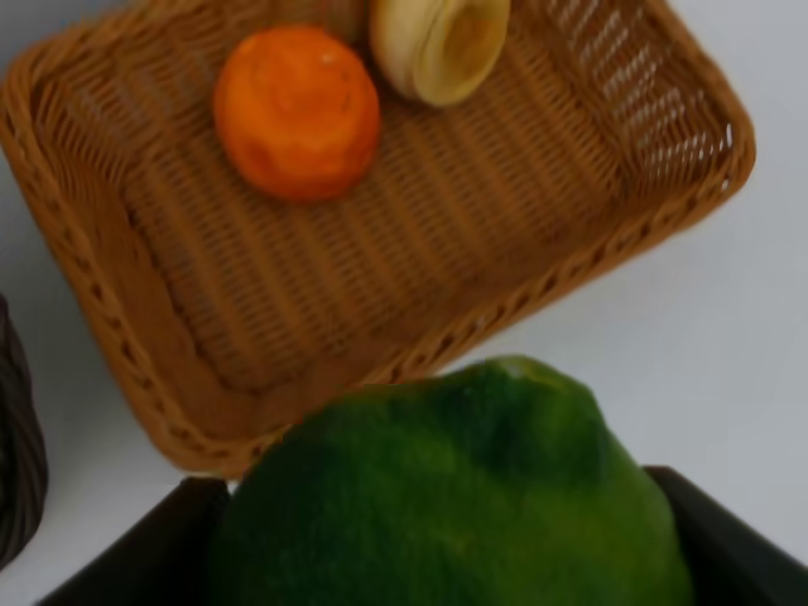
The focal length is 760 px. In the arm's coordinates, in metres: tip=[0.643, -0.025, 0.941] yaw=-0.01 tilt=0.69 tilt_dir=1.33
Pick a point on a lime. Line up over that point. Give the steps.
Lime: at (447, 498)
Spot straight below the gripper: (431, 494)
Gap right in the image ~ -0.007 m, ignoring height (the point only appears right of the landing spot because of the viewpoint)
Gap up in the image ~ -0.002 m
Image right, in the arm's axes = (cos(yaw), sin(yaw)) = (cos(-0.01), sin(-0.01)) = (1.000, -0.010)
Image up, in the arm's axes = (-sin(yaw), cos(yaw)) = (0.010, 1.000)
Move = gap right * image right + gap up * image up = -0.007 * (1.000, -0.010) + (-0.002) * (0.010, 1.000) = (-0.007, -0.002) m
Goal = tip + move = (0.643, -0.025) + (-0.007, -0.002) = (0.636, -0.027) m
Distance to move = sqrt((-0.007)**2 + (-0.002)**2) = 0.007 m
Lined up already (within 0.02 m)? 0.007 < 0.02, so yes
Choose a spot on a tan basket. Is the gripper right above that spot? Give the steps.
Tan basket: at (112, 328)
Spot straight below the gripper: (431, 494)
Gap right in the image ~ -0.083 m
Gap up in the image ~ 0.064 m
Image right, in the arm's axes = (cos(yaw), sin(yaw)) = (cos(-0.01), sin(-0.01)) = (1.000, -0.010)
Image up, in the arm's axes = (-sin(yaw), cos(yaw)) = (0.010, 1.000)
Move = gap right * image right + gap up * image up = -0.083 * (1.000, -0.010) + 0.064 * (0.010, 1.000) = (-0.082, 0.065) m
Goal = tip + move = (0.643, -0.025) + (-0.082, 0.065) = (0.561, 0.040) m
Distance to move = sqrt((-0.082)**2 + 0.065**2) = 0.105 m
Lined up (within 0.02 m)? 0.105 >= 0.02, so no
